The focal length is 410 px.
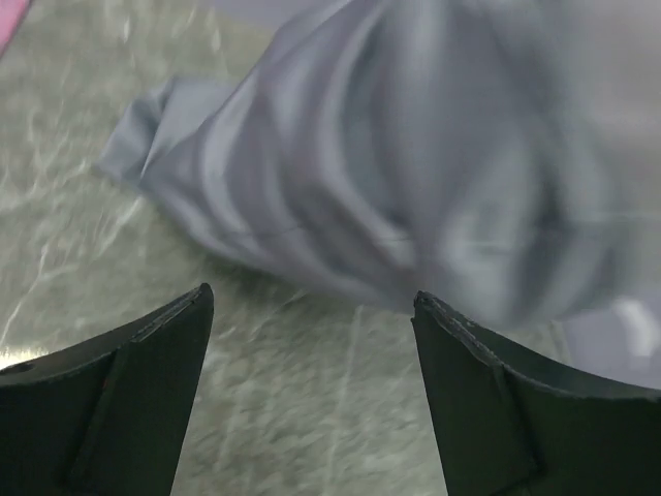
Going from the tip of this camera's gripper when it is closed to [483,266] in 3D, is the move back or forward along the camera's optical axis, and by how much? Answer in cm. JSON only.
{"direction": "forward", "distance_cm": 3.4}

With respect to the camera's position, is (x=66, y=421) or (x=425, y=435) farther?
(x=425, y=435)

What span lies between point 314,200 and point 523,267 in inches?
4.15

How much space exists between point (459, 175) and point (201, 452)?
0.977ft

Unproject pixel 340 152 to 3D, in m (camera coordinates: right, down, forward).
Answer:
(0.005, -0.047, 0.192)

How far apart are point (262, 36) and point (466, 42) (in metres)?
0.428

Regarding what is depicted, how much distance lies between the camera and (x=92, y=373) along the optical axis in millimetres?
75

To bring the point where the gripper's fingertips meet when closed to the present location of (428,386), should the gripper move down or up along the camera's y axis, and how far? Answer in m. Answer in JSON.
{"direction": "down", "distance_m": 0.027}

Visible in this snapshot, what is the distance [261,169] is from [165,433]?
6.43 inches

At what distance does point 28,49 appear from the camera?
359mm

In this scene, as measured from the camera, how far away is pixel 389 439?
0.428 metres

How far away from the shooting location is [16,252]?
305 millimetres

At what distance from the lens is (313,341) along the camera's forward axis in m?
0.417

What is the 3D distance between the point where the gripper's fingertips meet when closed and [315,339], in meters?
0.280

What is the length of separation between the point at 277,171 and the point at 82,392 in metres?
0.170

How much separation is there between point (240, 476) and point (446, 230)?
28.5 cm

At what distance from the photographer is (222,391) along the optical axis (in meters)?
0.353

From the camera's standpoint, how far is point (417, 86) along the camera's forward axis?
0.562 ft

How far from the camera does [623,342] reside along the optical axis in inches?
25.25

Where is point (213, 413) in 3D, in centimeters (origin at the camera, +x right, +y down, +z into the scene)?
(-9.9, 13.9, 34.3)

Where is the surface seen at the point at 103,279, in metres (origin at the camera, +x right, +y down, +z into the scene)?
(-0.186, 0.024, 0.331)

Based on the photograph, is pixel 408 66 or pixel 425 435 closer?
pixel 408 66

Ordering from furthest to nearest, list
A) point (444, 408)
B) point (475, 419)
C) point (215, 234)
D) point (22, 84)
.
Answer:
point (22, 84) > point (215, 234) > point (444, 408) > point (475, 419)

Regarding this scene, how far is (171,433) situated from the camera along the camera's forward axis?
0.368 feet

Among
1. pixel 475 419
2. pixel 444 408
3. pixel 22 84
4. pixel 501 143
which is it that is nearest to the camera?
pixel 475 419

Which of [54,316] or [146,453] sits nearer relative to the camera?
[146,453]

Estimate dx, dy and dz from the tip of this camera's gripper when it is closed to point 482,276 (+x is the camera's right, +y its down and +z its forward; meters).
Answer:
(0.077, -0.006, 0.036)
